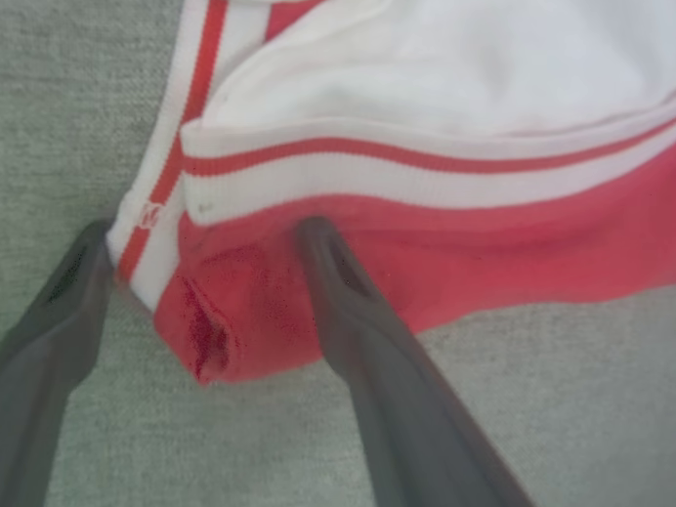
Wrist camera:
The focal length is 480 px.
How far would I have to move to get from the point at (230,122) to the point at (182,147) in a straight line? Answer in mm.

10 millimeters

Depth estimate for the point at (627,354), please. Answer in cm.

17.2 centimeters

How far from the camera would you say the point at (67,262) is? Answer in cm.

7.8 centimeters

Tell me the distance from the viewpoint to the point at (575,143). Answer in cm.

12.4 centimeters

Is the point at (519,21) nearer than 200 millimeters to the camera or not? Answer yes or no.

Yes

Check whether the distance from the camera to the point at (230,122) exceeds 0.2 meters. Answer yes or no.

No

